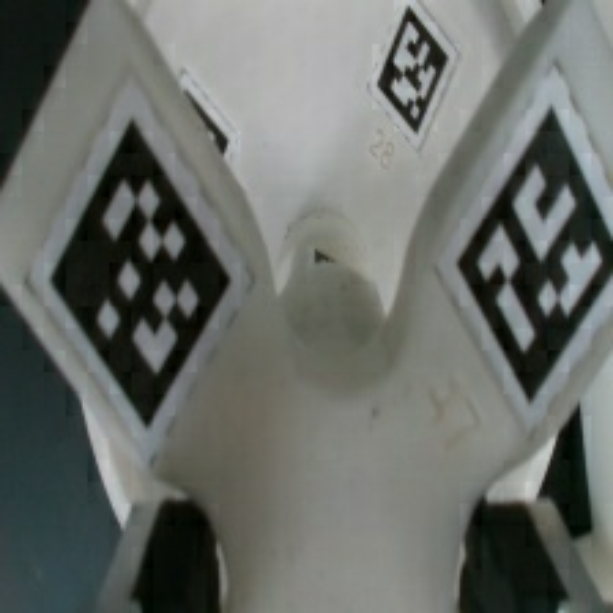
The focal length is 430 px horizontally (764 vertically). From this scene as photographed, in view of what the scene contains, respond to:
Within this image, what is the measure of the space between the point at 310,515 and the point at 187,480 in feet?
0.066

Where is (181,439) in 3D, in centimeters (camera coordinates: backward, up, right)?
(-6.8, -1.2, -2.0)

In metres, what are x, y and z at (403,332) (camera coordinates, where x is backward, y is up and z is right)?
(-0.067, -0.003, 0.014)

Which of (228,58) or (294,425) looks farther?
(228,58)

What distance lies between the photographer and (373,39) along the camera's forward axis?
0.169m

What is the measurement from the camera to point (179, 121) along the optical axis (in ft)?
0.200

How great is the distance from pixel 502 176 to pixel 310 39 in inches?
4.74

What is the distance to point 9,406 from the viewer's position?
19.6cm

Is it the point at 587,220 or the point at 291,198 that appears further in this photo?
the point at 291,198

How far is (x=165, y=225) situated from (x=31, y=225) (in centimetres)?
1.8

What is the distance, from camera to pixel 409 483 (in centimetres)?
7.0

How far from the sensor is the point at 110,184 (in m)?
0.061

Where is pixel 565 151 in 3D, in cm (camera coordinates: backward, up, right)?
(-6.1, 1.2, 3.6)

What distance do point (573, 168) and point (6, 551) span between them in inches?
9.72

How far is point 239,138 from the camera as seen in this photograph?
17.6 cm

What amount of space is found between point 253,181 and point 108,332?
0.118 m

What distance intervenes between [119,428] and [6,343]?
16.3 centimetres

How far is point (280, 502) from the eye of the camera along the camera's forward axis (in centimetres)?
7.0

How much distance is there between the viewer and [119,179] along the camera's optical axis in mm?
61

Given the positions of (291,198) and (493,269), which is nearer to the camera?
(493,269)

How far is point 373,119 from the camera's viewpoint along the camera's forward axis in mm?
173
